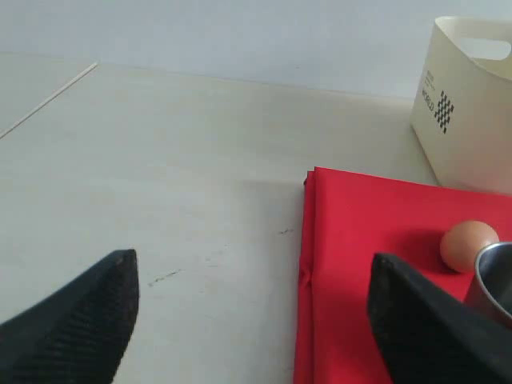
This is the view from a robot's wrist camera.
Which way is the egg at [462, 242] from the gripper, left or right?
I'd say right.
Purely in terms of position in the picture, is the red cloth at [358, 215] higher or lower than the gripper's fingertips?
In the picture, the red cloth at [358, 215] appears higher than the gripper's fingertips.
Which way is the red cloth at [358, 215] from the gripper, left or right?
I'd say right.
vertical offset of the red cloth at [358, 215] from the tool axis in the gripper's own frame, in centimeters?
It's 9.1 centimeters down.
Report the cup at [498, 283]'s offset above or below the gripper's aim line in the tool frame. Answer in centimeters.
In the gripper's frame, the vertical correction needed to align with the cup at [498, 283] is 8.5 centimeters down.
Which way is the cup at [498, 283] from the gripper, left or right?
I'd say right.
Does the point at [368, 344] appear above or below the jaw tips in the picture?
The point at [368, 344] appears below the jaw tips in the picture.
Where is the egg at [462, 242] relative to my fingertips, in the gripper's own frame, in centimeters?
You'd move 16.6 centimeters right, 9.1 centimeters down and 18.0 centimeters forward.
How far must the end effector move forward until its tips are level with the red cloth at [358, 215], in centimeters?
22.6 centimeters more.
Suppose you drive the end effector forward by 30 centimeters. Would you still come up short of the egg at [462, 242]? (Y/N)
N.
